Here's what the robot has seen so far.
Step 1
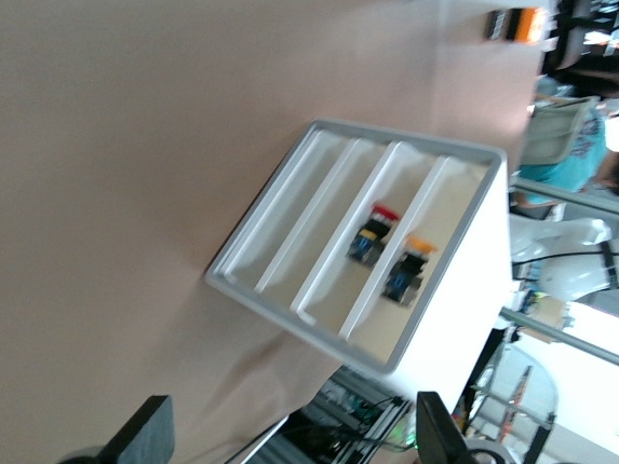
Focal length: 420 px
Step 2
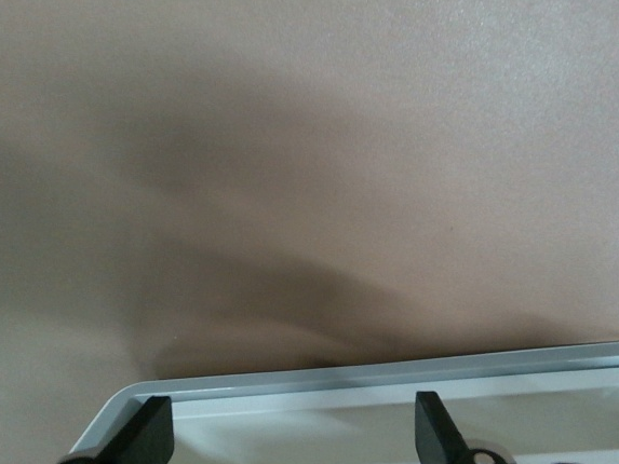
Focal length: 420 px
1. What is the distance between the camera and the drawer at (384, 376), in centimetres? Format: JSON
{"estimate_cm": 20}
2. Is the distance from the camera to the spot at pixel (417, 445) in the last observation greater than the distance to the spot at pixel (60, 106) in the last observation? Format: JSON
{"estimate": false}
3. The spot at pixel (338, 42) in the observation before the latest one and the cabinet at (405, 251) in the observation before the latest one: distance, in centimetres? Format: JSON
{"estimate_cm": 34}
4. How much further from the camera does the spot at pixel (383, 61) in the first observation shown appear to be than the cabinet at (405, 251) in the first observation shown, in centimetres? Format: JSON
{"estimate_cm": 24}
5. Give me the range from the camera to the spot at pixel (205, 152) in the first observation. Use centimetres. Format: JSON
{"estimate_cm": 51}
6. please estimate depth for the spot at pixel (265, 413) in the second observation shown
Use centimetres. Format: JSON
{"estimate_cm": 20}
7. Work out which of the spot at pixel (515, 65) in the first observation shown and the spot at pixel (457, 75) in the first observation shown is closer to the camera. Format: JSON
{"estimate": "spot at pixel (457, 75) in the first observation shown"}
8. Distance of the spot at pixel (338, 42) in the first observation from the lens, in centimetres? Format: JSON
{"estimate_cm": 62}
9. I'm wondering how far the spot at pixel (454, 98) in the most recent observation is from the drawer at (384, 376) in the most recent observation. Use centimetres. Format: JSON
{"estimate_cm": 13}
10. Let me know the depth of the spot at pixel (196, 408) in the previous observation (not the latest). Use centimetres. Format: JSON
{"estimate_cm": 64}
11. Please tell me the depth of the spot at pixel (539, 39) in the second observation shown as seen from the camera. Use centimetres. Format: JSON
{"estimate_cm": 16}
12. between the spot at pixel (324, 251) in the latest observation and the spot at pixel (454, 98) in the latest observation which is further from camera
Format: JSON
{"estimate": "spot at pixel (324, 251) in the latest observation"}
